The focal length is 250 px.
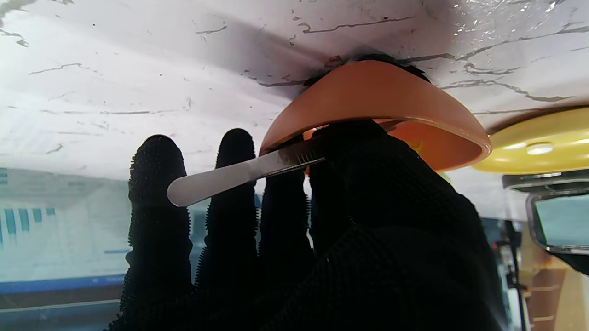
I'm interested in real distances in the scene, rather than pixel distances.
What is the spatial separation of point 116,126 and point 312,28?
181mm

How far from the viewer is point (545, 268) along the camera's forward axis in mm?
1245

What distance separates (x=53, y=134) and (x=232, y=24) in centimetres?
23.2

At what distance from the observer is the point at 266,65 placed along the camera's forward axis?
4.64 inches

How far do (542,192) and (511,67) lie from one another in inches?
10.23

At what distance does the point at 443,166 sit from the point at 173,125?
0.181m

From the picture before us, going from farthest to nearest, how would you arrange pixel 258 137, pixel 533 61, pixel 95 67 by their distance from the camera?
1. pixel 258 137
2. pixel 95 67
3. pixel 533 61

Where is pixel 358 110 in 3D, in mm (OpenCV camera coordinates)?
(23, -18, 80)

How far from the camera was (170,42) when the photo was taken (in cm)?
10.7

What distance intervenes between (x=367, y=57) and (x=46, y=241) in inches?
27.11

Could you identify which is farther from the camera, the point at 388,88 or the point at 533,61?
the point at 533,61

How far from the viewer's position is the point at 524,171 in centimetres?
19.8

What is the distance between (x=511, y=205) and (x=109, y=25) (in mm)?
616

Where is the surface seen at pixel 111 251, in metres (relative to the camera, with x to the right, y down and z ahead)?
(-0.380, 0.189, 0.546)

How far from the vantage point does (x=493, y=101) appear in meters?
0.136

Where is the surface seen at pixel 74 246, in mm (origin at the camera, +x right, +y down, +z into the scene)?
(-443, 170, 523)

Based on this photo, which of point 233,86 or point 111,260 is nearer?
point 233,86

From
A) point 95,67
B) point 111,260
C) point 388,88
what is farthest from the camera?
point 111,260

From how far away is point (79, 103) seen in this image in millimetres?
167

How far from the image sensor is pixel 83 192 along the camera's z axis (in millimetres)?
558

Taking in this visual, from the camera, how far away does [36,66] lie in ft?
0.418

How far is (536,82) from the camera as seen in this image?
11.8 cm

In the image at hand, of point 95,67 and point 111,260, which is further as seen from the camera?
point 111,260
